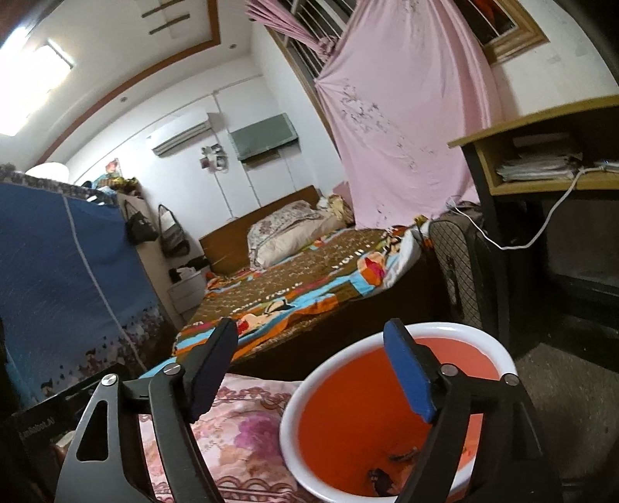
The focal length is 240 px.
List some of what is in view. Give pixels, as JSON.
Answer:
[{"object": "blue wardrobe", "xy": [58, 290]}]

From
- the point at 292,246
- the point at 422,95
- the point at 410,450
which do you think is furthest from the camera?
the point at 292,246

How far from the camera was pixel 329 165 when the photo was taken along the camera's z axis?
2113mm

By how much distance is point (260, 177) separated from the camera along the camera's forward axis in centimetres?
255.3

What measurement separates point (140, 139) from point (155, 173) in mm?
585

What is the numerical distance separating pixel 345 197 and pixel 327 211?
0.219 meters

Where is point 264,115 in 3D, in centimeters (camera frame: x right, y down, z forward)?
(-50.5, -173.0, 248.3)

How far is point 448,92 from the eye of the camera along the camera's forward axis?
0.626 m

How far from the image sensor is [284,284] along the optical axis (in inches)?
48.34

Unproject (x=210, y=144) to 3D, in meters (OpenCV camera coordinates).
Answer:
(-1.122, -1.319, 2.392)

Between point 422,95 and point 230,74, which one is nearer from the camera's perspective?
point 422,95

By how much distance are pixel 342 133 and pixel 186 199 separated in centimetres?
185.0

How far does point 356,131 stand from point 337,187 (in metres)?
0.805

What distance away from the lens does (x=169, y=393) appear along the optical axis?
66 mm

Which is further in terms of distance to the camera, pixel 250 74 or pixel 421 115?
pixel 250 74

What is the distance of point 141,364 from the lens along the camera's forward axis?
105.4 centimetres

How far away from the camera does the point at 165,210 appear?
2348 millimetres

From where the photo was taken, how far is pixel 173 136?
2.152m
